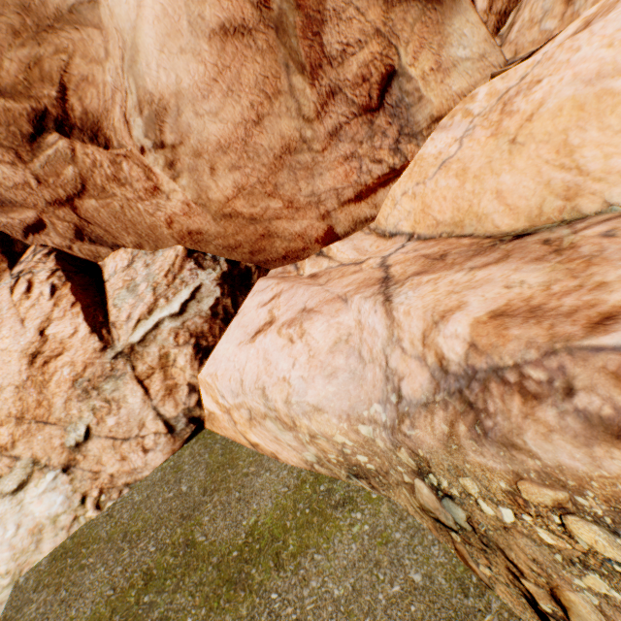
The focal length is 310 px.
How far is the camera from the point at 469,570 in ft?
11.7

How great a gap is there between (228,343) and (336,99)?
5.27 metres

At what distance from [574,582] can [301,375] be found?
3.67 m

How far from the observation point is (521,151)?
461cm

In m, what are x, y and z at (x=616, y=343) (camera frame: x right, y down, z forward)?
(1.88, 0.20, 1.91)

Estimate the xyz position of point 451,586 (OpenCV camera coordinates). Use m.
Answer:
(1.59, 3.11, 3.50)

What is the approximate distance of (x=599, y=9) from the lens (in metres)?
4.64

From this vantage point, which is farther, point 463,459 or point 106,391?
point 106,391

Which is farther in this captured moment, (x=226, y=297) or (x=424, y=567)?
(x=226, y=297)

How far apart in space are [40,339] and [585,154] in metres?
9.74

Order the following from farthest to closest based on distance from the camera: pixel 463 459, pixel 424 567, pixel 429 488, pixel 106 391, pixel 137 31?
pixel 106 391 → pixel 137 31 → pixel 424 567 → pixel 429 488 → pixel 463 459

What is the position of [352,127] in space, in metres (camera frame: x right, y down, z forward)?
(0.82, -3.54, 6.01)

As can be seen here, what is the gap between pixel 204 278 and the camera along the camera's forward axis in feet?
24.0

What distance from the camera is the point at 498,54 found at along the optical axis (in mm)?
6770

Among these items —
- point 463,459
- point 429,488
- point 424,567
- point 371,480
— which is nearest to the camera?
point 463,459

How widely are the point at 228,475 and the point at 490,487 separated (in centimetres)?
474

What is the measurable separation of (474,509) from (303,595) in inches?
106

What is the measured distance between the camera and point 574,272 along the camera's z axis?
9.14ft

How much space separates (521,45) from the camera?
22.5 ft

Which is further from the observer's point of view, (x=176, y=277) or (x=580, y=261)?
(x=176, y=277)

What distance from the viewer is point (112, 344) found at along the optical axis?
6488 millimetres

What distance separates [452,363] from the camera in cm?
295

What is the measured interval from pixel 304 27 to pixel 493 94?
3535 mm
